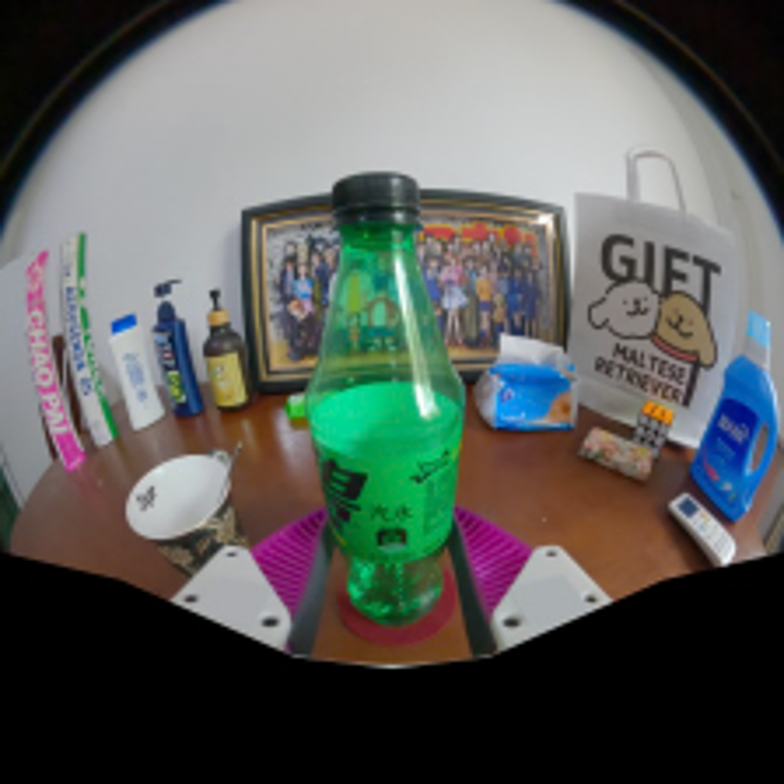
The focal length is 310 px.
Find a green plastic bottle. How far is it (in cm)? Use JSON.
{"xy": [386, 397], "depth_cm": 10.0}
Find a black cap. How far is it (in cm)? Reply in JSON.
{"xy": [386, 197], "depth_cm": 8.4}
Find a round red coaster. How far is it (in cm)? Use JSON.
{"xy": [435, 617], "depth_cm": 17.2}
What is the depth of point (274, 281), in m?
0.501
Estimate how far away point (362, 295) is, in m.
0.098
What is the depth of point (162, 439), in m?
0.397
